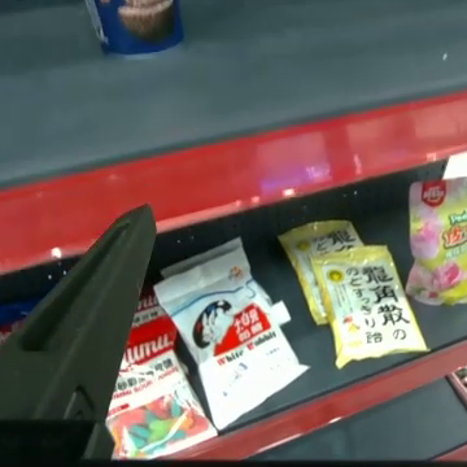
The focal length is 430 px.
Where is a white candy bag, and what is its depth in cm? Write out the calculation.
Position in the image: (210, 297)
Opposite edges: (191, 269), (263, 400)
Size in the image = sqrt((263 - 191)**2 + (400 - 269)**2) = 149 px
Real size ~ 20.9 cm
Depth = focal length * real size / size in the image = 430 * 20.9 / 149 = 60.3 cm
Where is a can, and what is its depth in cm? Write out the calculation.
Position in the image: (139, 30)
Opposite edges: (95, 27), (182, 27)
Size in the image = 182 - 95 = 87 px
Real size ~ 6.5 cm
Depth = focal length * real size / size in the image = 430 * 6.5 / 87 = 32.1 cm
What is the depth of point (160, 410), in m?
0.524
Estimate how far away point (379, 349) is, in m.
0.586
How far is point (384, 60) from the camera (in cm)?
29.7
